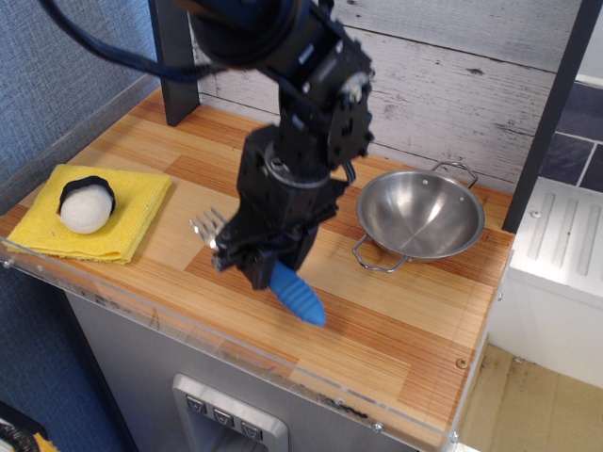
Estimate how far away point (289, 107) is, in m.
0.309
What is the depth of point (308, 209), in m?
0.362
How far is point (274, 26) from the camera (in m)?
0.203
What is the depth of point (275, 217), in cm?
35.3
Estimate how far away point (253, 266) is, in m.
0.372
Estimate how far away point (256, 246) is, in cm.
36.2
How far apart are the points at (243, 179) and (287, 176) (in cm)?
5.1
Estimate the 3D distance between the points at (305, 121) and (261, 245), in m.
0.094
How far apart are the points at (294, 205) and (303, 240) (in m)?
0.050
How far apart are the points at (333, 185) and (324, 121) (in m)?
0.090
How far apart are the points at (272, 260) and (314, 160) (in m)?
0.086
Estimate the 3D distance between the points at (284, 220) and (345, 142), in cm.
6.9
